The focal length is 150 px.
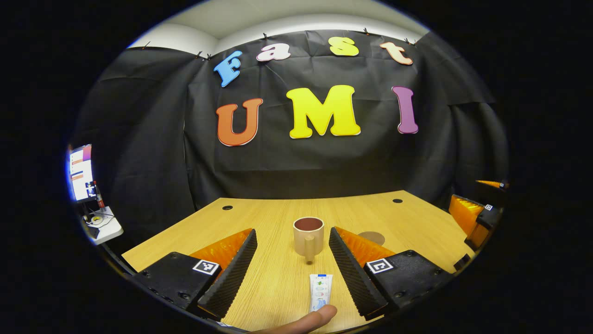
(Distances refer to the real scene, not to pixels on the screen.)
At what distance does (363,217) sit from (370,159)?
12.27 inches

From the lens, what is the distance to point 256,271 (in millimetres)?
251

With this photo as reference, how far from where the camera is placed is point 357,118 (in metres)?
0.60

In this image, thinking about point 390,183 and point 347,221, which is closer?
point 347,221

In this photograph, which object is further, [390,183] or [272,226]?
[390,183]

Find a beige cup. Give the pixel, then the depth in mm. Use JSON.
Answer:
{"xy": [308, 239], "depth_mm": 267}

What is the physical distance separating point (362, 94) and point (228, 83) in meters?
0.77

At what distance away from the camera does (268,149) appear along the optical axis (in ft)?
2.24

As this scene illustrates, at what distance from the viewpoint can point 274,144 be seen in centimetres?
67.8

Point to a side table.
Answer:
(100, 223)

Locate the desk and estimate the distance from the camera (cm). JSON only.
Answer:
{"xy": [278, 218], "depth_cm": 51.5}

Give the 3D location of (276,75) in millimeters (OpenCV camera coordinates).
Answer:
(-98, -570, 639)

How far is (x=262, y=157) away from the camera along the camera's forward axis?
0.69 m

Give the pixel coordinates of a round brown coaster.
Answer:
(372, 238)

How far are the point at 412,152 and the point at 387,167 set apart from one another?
0.18m

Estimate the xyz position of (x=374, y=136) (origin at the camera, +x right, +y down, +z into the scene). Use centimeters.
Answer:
(36.5, -17.7, 60.0)

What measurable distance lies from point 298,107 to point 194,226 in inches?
28.23

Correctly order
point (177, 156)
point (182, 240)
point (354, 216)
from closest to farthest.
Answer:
point (182, 240) < point (354, 216) < point (177, 156)

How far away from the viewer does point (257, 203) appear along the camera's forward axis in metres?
0.66

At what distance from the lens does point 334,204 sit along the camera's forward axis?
2.016 ft

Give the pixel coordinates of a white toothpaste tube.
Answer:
(321, 291)

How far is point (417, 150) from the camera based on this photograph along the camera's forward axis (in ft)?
1.89
